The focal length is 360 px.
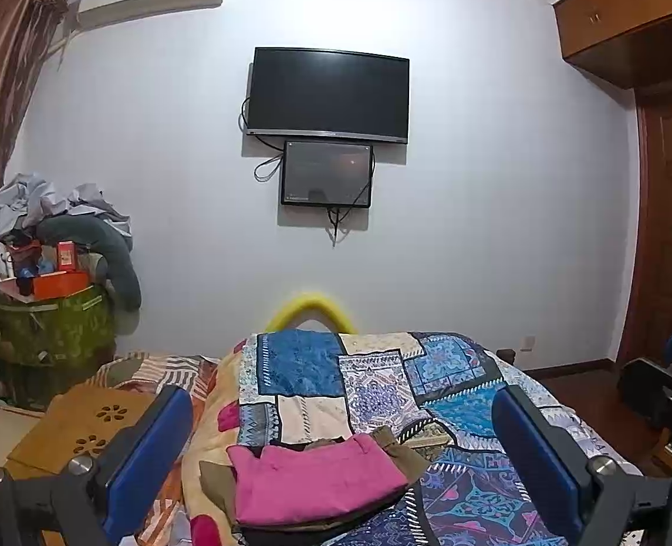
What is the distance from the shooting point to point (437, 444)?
56.7 cm

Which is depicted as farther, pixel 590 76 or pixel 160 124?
pixel 590 76

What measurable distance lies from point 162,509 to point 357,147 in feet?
4.943

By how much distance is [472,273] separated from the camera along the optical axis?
180.2 cm

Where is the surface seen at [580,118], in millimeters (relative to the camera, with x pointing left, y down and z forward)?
(-1527, -989, 1737)

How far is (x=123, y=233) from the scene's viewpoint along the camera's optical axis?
1478mm

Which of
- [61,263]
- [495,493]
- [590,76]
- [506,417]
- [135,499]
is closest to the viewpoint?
[135,499]

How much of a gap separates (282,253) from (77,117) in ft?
4.475

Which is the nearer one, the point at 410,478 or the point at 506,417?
the point at 506,417

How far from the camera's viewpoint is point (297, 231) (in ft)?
5.437

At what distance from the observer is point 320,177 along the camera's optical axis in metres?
1.553

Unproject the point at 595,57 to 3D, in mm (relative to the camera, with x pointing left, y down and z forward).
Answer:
(-1548, -1322, 1448)

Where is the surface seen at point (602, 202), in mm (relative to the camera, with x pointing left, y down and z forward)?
(-1730, -480, 1849)

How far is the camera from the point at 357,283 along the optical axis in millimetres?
1732

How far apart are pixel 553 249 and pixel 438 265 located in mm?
778

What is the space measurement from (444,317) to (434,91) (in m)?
1.176

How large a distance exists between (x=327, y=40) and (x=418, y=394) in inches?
63.49

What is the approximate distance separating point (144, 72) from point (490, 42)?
6.100 ft

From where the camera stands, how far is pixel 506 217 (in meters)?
1.775

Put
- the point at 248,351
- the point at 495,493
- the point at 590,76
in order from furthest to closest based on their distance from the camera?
the point at 590,76, the point at 248,351, the point at 495,493

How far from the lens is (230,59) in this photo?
1479mm

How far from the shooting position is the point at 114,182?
150.5 cm

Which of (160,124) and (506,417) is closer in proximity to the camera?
(506,417)
